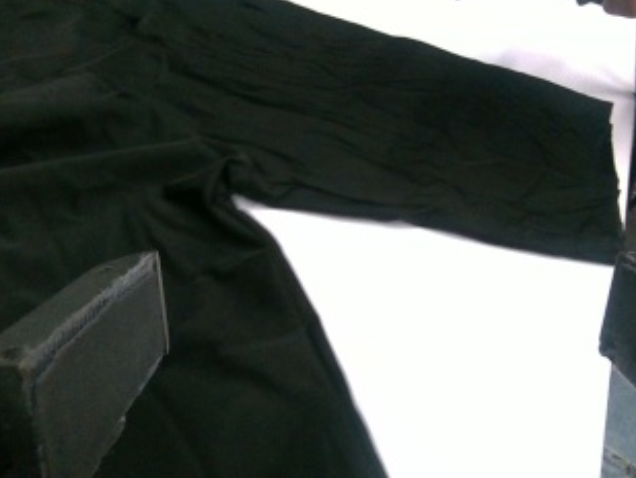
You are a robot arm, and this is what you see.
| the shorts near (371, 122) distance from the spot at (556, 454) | 22cm |
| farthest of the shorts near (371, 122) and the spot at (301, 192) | the shorts near (371, 122) |
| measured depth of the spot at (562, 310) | 24cm |
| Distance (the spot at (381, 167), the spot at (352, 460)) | 17cm |
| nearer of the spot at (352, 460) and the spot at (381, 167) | the spot at (352, 460) |
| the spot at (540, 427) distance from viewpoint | 20cm |
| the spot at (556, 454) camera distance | 19cm |
